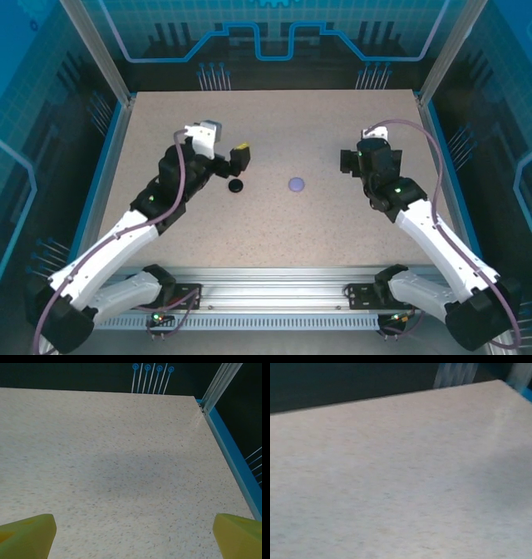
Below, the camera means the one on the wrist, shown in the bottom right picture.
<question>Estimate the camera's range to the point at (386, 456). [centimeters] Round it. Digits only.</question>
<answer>56</answer>
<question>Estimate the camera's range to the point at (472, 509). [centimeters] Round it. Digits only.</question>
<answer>51</answer>
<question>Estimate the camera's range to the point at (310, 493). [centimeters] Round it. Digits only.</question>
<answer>47</answer>
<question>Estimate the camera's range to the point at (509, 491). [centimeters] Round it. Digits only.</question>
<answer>56</answer>
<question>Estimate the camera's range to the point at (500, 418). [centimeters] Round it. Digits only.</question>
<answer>72</answer>
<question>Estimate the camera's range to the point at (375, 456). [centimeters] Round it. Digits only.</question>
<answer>56</answer>
